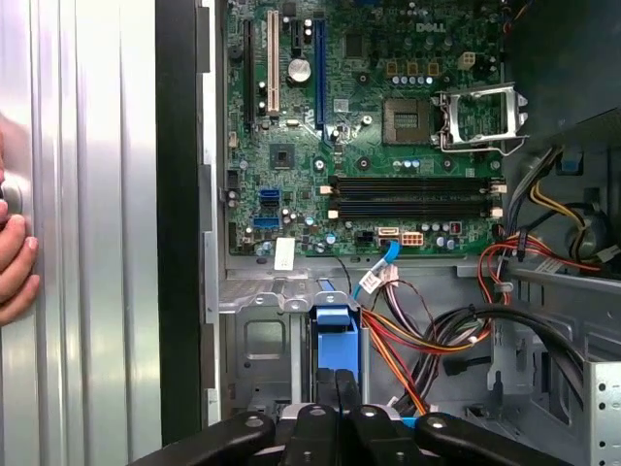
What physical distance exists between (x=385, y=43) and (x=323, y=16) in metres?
0.059

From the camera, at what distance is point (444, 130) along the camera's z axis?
0.335 m

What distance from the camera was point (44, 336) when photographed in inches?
13.62

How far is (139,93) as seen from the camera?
0.345 m

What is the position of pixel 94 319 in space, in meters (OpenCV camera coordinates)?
(-0.198, 0.075, 0.348)

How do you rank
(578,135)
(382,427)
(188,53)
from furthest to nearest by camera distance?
1. (578,135)
2. (188,53)
3. (382,427)

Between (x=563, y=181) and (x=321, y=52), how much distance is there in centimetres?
25.2

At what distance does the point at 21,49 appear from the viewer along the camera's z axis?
340 millimetres

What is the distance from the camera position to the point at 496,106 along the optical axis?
34.2 centimetres

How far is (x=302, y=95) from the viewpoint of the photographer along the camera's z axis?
335mm

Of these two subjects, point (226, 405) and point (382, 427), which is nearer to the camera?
point (382, 427)

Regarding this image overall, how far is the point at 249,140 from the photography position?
1.093ft

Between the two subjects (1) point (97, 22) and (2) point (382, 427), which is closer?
(2) point (382, 427)

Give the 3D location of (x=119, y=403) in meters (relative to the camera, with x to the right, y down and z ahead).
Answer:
(-0.176, 0.152, 0.351)

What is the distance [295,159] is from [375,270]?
0.120 m

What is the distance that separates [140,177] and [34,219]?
0.337 ft

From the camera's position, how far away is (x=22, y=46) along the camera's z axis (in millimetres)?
340

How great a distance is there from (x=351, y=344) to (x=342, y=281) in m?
0.148

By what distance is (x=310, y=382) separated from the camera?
0.199 meters

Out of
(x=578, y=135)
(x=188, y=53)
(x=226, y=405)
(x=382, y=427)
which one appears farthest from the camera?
(x=226, y=405)

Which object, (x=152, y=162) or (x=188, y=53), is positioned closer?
(x=188, y=53)

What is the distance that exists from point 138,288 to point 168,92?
22.6cm

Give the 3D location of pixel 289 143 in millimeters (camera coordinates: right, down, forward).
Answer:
(-18, -83, 335)
